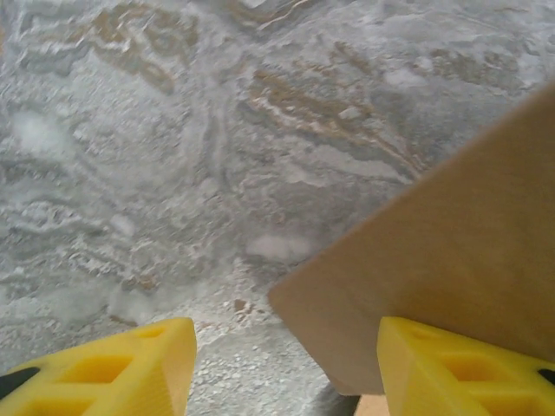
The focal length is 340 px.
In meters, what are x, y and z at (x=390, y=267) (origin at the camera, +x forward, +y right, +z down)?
(0.086, 0.027, 0.015)

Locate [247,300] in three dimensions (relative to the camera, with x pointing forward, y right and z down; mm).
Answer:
(153, -15, 41)

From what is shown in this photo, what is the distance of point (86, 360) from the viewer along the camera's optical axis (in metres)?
0.069

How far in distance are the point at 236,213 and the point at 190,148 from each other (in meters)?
0.037

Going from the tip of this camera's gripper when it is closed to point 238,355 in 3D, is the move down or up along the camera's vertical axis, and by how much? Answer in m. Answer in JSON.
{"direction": "down", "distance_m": 0.028}

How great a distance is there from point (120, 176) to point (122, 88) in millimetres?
42

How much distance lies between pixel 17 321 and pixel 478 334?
143mm

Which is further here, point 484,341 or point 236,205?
point 236,205

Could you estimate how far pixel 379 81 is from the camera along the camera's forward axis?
22.7 centimetres

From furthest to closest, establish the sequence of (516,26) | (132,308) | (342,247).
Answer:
(516,26)
(132,308)
(342,247)

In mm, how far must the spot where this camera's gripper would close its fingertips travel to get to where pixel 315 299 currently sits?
29

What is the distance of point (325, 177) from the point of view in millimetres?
188

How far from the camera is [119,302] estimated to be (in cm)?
13.2

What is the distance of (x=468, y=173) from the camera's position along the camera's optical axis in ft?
0.208

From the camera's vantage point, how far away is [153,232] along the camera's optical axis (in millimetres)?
143

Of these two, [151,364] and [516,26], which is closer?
[151,364]

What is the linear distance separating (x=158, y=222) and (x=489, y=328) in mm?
123

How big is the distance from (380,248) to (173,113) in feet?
0.392

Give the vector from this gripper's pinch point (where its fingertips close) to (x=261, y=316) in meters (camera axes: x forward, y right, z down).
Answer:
(0.061, -0.010, 0.014)

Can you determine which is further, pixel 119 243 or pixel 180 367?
pixel 119 243

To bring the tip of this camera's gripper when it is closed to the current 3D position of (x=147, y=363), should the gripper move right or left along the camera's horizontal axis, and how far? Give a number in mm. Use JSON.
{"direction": "left", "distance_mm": 27}

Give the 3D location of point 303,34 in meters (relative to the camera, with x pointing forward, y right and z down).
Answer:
(0.208, 0.013, -0.107)

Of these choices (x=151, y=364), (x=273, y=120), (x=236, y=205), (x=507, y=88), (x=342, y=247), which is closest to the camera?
(x=151, y=364)

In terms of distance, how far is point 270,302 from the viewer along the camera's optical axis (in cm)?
15.2

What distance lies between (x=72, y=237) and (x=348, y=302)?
0.106 m

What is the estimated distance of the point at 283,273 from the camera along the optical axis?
0.535ft

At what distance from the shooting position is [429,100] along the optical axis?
0.801ft
